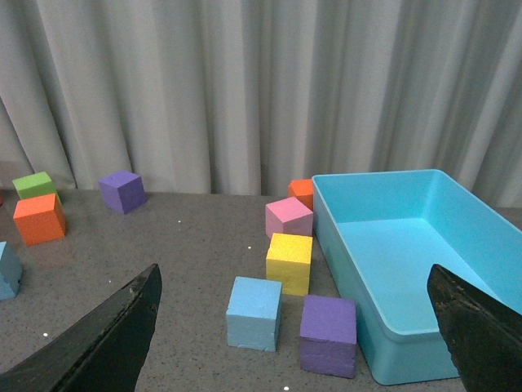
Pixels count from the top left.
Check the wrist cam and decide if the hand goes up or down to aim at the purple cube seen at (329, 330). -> down
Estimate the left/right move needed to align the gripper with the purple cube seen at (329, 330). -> right: 2.5 in
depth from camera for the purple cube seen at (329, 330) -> 13.6 in
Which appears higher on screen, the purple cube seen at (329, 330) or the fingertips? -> the fingertips
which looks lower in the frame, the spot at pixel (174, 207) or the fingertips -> the fingertips
